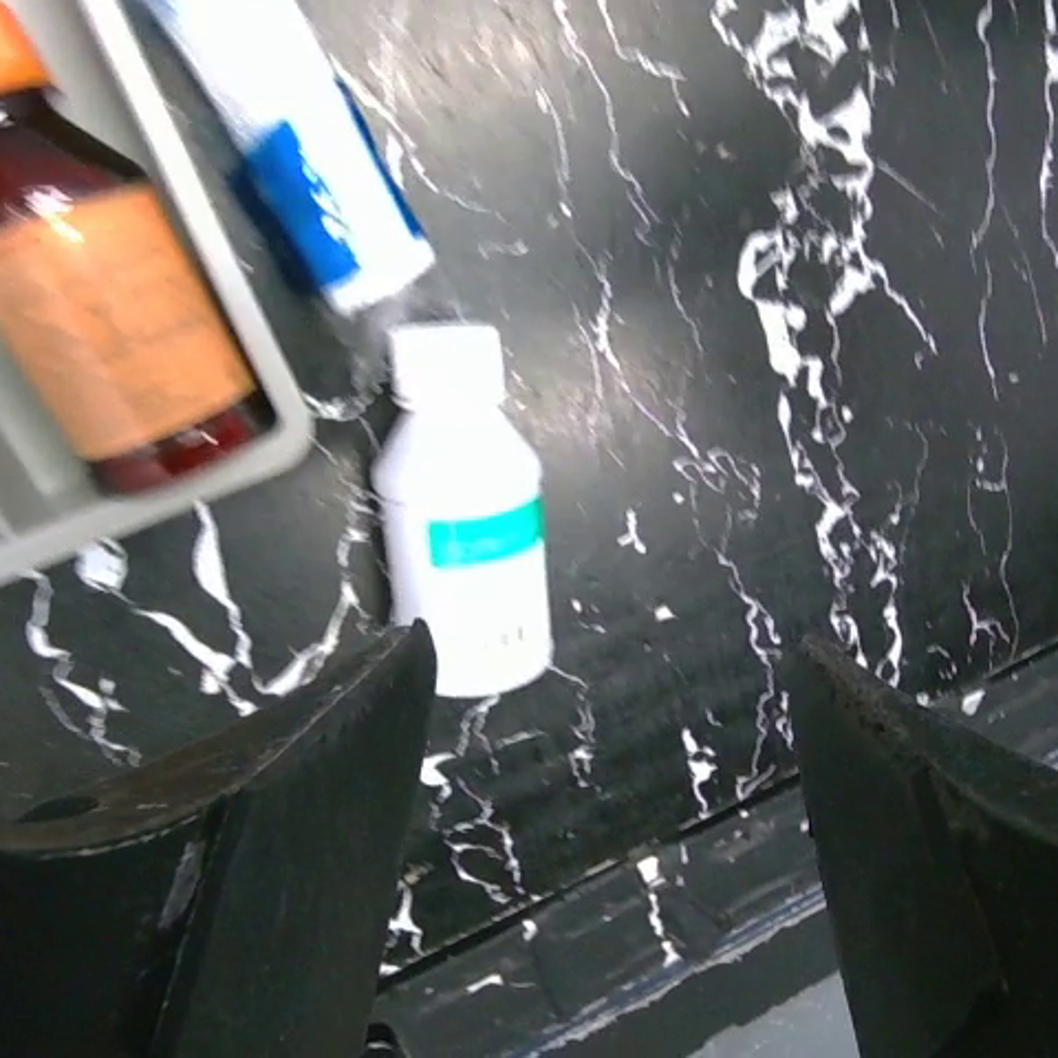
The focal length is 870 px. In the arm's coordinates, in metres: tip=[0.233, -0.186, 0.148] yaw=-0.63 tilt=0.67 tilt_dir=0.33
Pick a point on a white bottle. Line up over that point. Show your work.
White bottle: pixel (459, 474)
Spot straight below the gripper: (474, 505)
Gap right in the picture ~ -0.002 m
Gap up in the picture ~ 0.008 m
Picture right, in the arm's axes = (cos(yaw), sin(yaw)) = (cos(-0.63), sin(-0.63)) = (0.808, -0.589)
Picture up, in the arm's axes = (-sin(yaw), cos(yaw)) = (0.589, 0.808)
Move = gap right * picture right + gap up * picture up = -0.002 * (0.808, -0.589) + 0.008 * (0.589, 0.808) = (0.003, 0.008) m
Target = tip + move = (0.233, -0.186) + (0.003, 0.008) = (0.236, -0.178) m
Distance to move = sqrt(0.003**2 + 0.008**2) = 0.009 m
Already lined up (within 0.02 m)? 0.009 < 0.02, so yes
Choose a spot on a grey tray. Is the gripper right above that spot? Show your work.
Grey tray: pixel (12, 501)
Spot straight below the gripper: (474, 505)
Gap right in the picture ~ -0.108 m
Gap up in the picture ~ 0.007 m
Picture right, in the arm's axes = (cos(yaw), sin(yaw)) = (cos(-0.63), sin(-0.63)) = (0.808, -0.589)
Picture up, in the arm's axes = (-sin(yaw), cos(yaw)) = (0.589, 0.808)
Move = gap right * picture right + gap up * picture up = -0.108 * (0.808, -0.589) + 0.007 * (0.589, 0.808) = (-0.083, 0.069) m
Target = tip + move = (0.233, -0.186) + (-0.083, 0.069) = (0.150, -0.117) m
Distance to move = sqrt((-0.083)**2 + 0.069**2) = 0.108 m
Lined up (within 0.02 m)? 0.108 >= 0.02, so no
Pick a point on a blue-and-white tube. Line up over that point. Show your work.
Blue-and-white tube: pixel (258, 60)
Spot straight below the gripper: (474, 505)
Gap right in the picture ~ -0.039 m
Gap up in the picture ~ 0.104 m
Picture right, in the arm's axes = (cos(yaw), sin(yaw)) = (cos(-0.63), sin(-0.63)) = (0.808, -0.589)
Picture up, in the arm's axes = (-sin(yaw), cos(yaw)) = (0.589, 0.808)
Move = gap right * picture right + gap up * picture up = -0.039 * (0.808, -0.589) + 0.104 * (0.589, 0.808) = (0.030, 0.107) m
Target = tip + move = (0.233, -0.186) + (0.030, 0.107) = (0.263, -0.079) m
Distance to move = sqrt(0.030**2 + 0.107**2) = 0.111 m
Already lined up (within 0.02 m)? 0.111 >= 0.02, so no
